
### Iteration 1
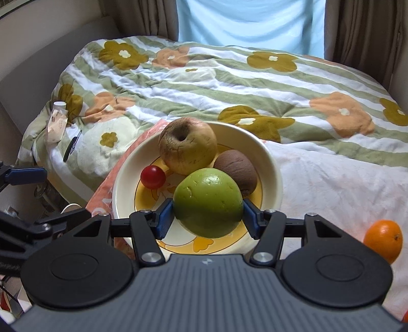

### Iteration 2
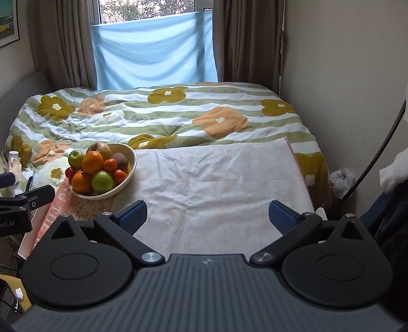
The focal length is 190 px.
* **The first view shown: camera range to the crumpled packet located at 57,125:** 65.6 centimetres.
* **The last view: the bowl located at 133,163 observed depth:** 46.0 centimetres.
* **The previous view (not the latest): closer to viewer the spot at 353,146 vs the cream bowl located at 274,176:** The cream bowl located at 274,176.
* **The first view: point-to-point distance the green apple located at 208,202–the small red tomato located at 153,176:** 13.4 centimetres.
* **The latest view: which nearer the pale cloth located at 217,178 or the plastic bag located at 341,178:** The pale cloth.
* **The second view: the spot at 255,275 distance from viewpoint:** 4.8 centimetres.
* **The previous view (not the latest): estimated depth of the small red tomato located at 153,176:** 23.1 centimetres.
